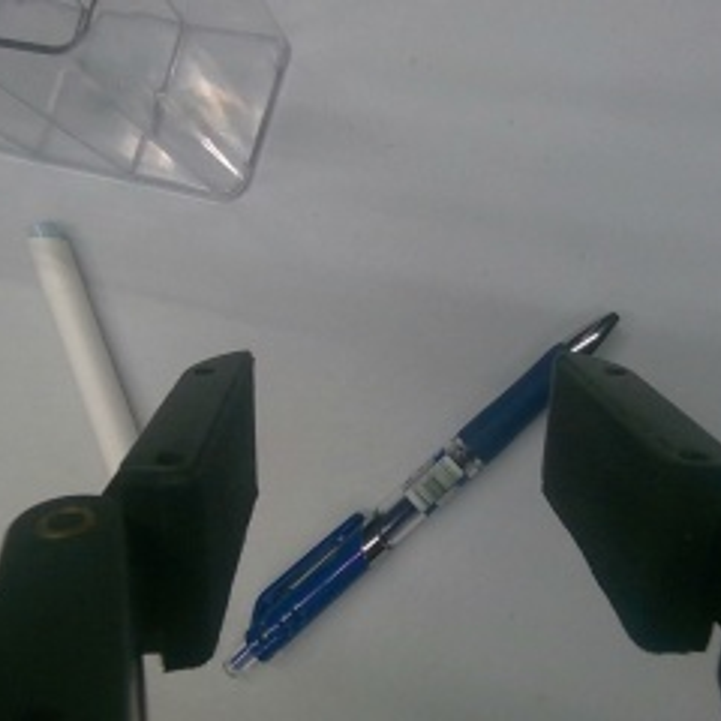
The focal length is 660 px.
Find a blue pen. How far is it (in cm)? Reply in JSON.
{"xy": [298, 593], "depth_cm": 18.6}
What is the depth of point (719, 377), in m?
0.171
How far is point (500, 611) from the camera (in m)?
0.179
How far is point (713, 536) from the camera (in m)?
0.070
